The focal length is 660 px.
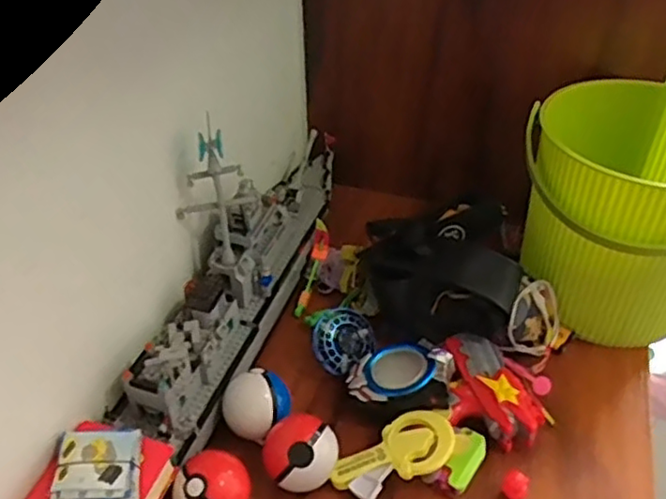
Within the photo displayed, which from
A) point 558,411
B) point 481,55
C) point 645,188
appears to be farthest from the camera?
point 481,55

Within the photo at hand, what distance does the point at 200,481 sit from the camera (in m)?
0.60

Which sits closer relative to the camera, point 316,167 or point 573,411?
point 573,411

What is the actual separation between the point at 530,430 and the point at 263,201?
41.0cm

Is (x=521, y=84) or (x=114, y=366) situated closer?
(x=114, y=366)

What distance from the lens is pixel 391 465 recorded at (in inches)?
26.33

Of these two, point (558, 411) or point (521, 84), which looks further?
point (521, 84)

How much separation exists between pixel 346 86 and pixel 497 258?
0.39 meters

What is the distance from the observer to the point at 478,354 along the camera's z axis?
76.0 cm

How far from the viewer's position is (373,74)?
0.99 metres

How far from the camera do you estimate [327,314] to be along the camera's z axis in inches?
31.81

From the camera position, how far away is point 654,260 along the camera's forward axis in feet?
2.36

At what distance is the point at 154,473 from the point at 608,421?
0.48 metres

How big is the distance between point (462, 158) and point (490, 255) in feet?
0.92

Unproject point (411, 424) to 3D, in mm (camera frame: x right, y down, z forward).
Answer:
(83, 185, 696)

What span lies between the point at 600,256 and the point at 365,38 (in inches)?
18.31

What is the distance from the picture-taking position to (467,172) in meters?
1.03

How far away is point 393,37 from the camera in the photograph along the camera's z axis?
954mm

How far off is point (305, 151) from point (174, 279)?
0.37 m

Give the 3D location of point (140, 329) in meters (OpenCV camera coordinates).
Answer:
(-0.212, 0.088, 0.723)

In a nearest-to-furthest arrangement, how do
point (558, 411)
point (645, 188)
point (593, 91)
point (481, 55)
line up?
point (645, 188) < point (558, 411) < point (593, 91) < point (481, 55)

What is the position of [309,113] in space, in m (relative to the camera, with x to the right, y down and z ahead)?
(-0.038, -0.217, 1.044)

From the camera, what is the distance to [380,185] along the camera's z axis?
42.31 inches
